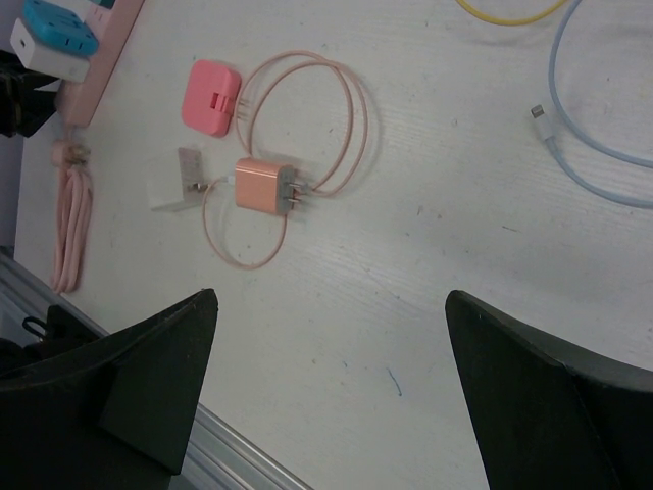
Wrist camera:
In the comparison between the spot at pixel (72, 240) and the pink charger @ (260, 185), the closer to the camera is the pink charger @ (260, 185).
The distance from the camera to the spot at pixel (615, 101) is 231 millimetres.
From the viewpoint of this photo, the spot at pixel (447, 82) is 280 millimetres away.
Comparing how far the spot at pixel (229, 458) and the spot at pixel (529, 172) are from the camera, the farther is the spot at pixel (229, 458).
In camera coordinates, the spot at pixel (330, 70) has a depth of 327 millimetres.
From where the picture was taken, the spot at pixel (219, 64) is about 367 millimetres away.
